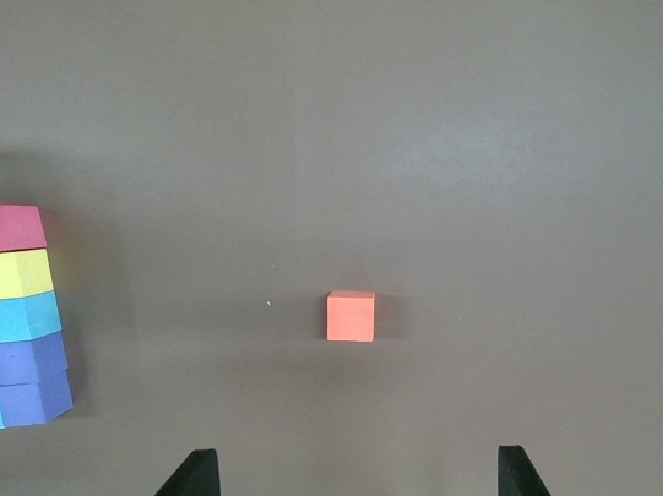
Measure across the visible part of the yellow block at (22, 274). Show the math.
True span ≈ 6.3 cm
Edge pixels: (20, 251), (24, 297)
Apparent span = √((24 - 20)² + (297 - 251)²) = 46 px
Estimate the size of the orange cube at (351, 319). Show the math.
True span ≈ 6.6 cm
Edge pixels: (351, 292), (351, 341)
Apparent span = 341 - 292 = 49 px
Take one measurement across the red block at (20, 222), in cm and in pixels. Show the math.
True span ≈ 5.9 cm
Edge pixels: (20, 206), (20, 249)
Apparent span = 249 - 206 = 43 px
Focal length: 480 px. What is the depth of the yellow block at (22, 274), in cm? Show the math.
Depth = focal length · true span / apparent span = 480 · 6.3 / 46 = 65.7 cm
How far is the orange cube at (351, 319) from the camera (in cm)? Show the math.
Depth = focal length · true span / apparent span = 480 · 6.6 / 49 = 64.7 cm
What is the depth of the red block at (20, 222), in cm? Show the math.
Depth = focal length · true span / apparent span = 480 · 5.9 / 43 = 65.9 cm
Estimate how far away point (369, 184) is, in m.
0.670
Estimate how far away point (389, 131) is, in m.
0.659
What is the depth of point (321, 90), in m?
0.650
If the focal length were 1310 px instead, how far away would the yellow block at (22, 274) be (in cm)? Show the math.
Depth = focal length · true span / apparent span = 1310 · 6.3 / 46 = 179.4 cm
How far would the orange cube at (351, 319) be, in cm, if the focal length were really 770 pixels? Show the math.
Depth = focal length · true span / apparent span = 770 · 6.6 / 49 = 103.7 cm
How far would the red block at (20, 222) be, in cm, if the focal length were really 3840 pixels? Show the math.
Depth = focal length · true span / apparent span = 3840 · 5.9 / 43 = 526.9 cm
